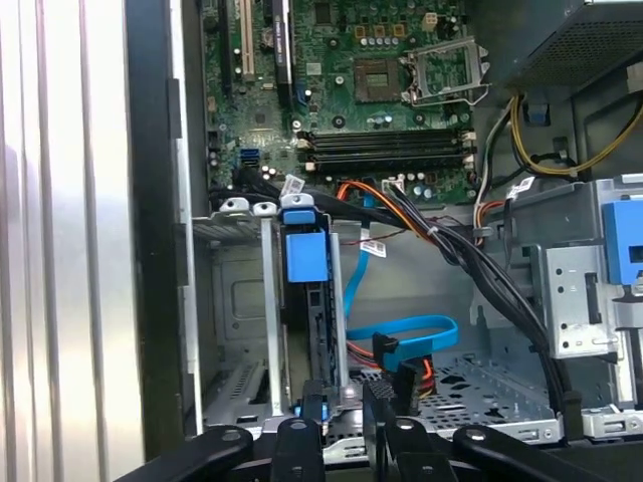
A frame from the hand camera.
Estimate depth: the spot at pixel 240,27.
362 millimeters

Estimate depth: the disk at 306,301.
221 millimeters

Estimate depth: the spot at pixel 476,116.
382 millimeters

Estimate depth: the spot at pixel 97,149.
370 millimeters

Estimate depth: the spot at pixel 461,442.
104 millimeters

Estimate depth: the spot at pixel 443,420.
247 millimeters

